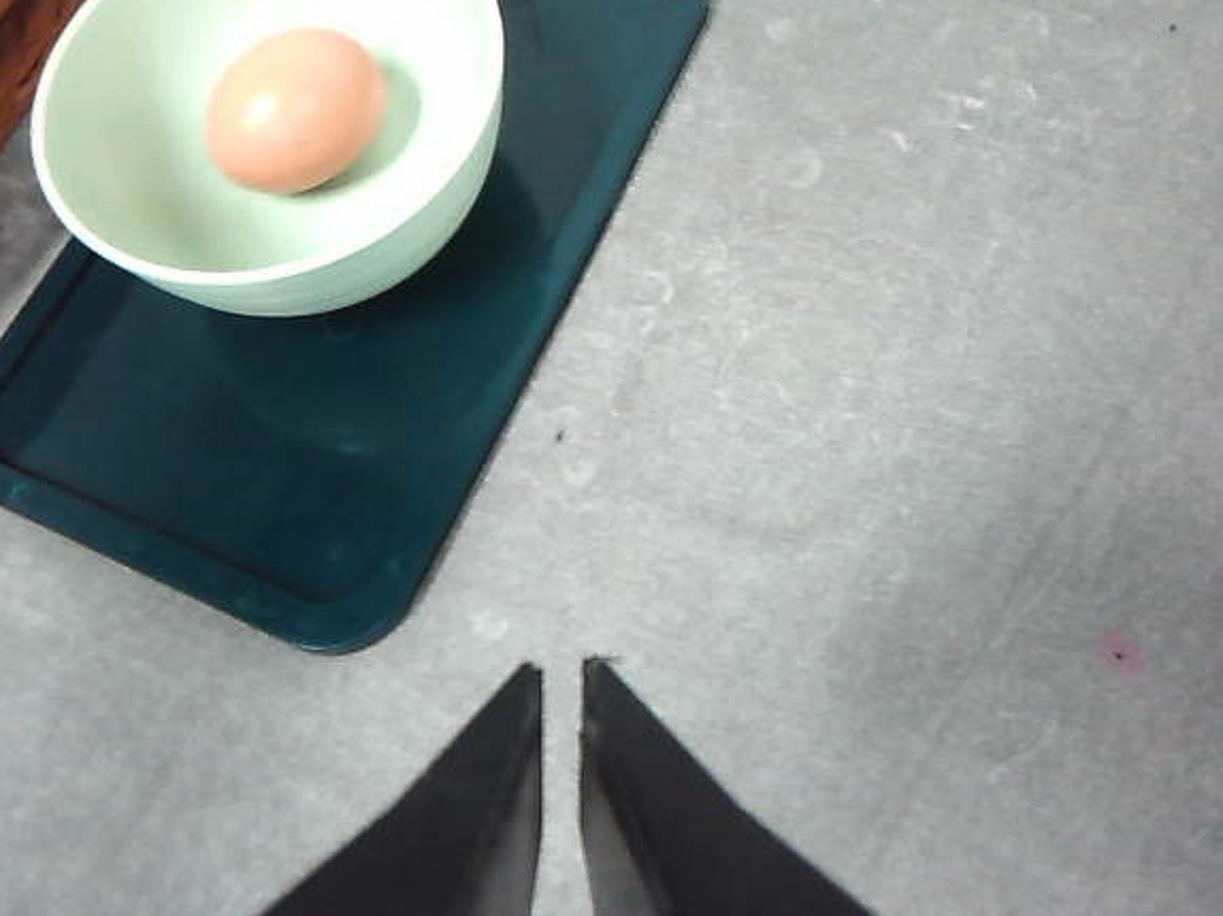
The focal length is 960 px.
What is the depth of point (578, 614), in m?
0.269
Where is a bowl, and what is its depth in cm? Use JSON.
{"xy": [131, 182], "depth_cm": 28.4}
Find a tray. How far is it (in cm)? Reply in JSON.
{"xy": [273, 465], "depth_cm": 29.1}
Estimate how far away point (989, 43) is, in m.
0.320
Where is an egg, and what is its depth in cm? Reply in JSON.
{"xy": [297, 107], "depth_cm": 28.5}
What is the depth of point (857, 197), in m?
0.305
